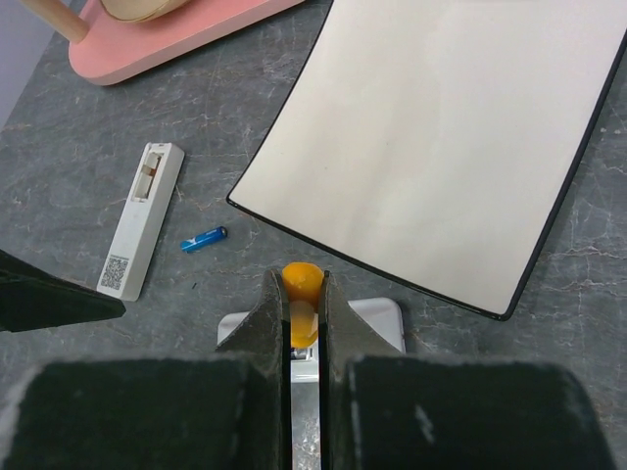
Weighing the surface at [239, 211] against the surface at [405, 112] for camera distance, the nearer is the surface at [405, 112].
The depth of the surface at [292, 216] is 0.283 m.
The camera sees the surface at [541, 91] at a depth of 0.240 m.
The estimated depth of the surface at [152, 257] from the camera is 0.350 m.
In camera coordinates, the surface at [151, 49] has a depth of 0.400 m.
